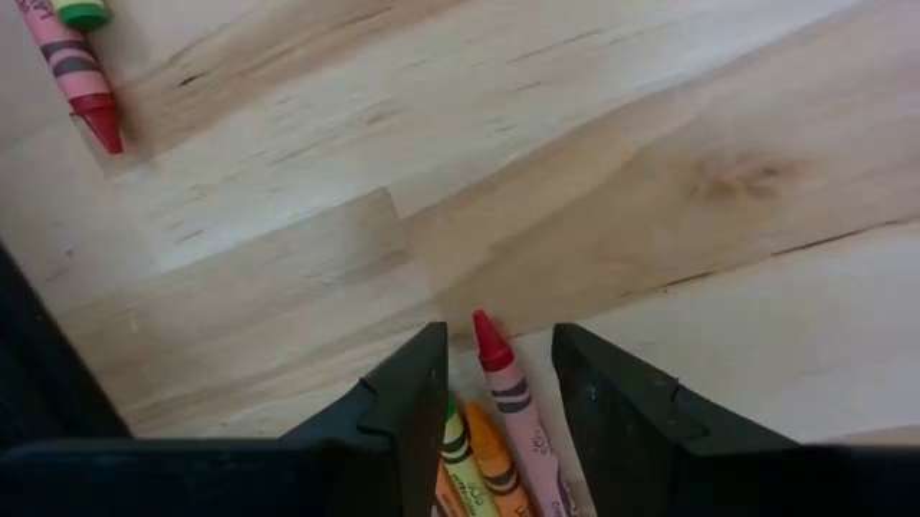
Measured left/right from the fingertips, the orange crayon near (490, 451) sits 4 millimeters left.
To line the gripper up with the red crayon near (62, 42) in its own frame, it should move 98 millimeters left and 66 millimeters up.
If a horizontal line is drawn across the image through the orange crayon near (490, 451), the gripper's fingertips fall above it.
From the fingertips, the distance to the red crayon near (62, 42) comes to 119 millimeters.
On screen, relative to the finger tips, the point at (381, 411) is lower.
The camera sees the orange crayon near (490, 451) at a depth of 112 millimeters.
